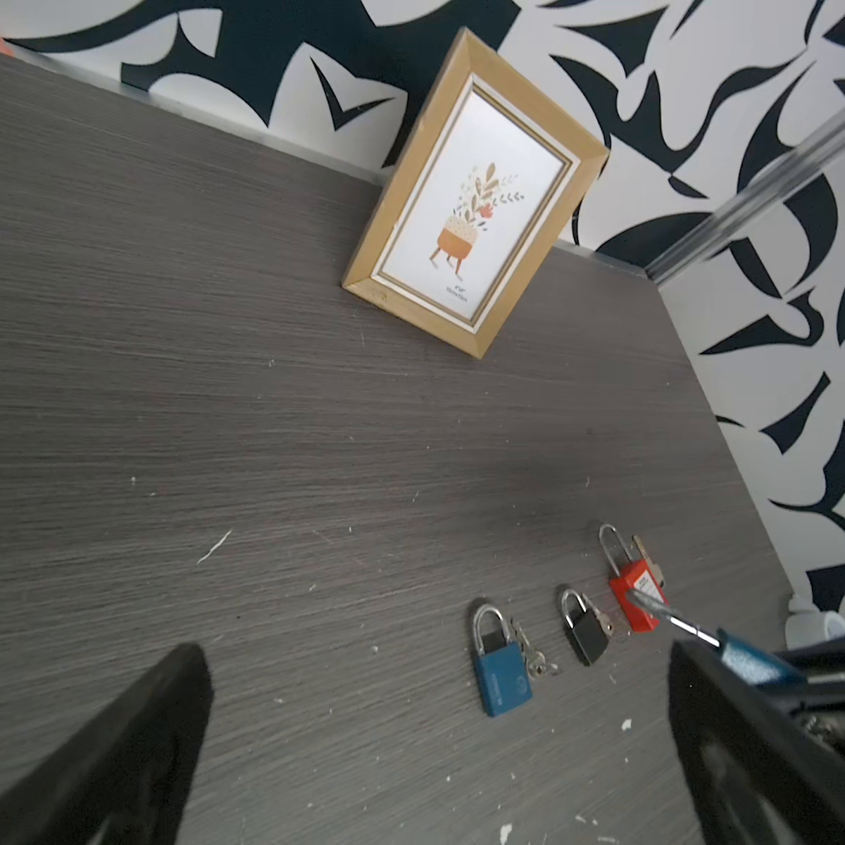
From the camera's view, which of left or right makes the statement 'the blue lock lies to the ___ of the red padlock near [639, 567]' true?
(A) right
(B) left
Answer: B
If the arm must stay on the far side of the blue lock from the red padlock near [639, 567], which side of the blue lock should it be on, left or right?
(A) right
(B) left
Answer: B
